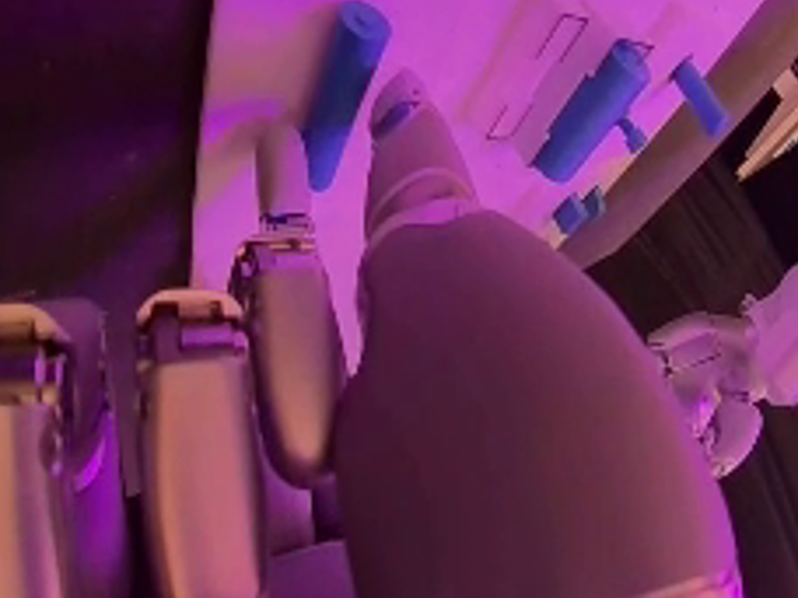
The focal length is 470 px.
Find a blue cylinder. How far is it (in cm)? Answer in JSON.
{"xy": [600, 103], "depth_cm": 17.6}
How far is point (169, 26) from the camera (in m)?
0.10
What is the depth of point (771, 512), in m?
1.25
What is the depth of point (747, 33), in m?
0.31
